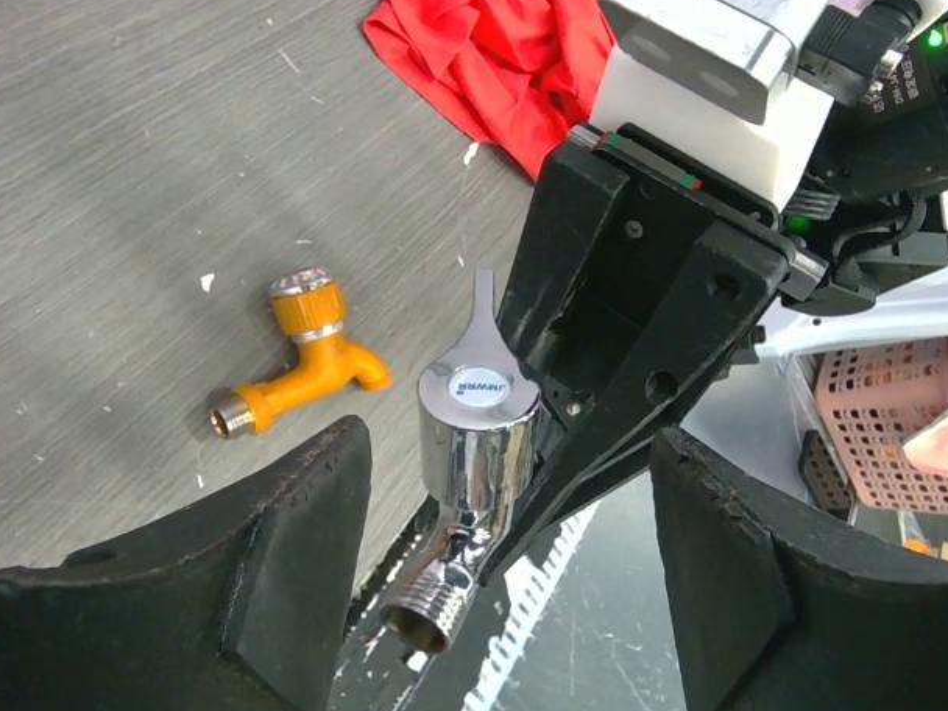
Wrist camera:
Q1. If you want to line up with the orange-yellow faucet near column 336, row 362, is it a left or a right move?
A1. left

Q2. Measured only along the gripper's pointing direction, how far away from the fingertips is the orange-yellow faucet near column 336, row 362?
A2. roughly 161 mm

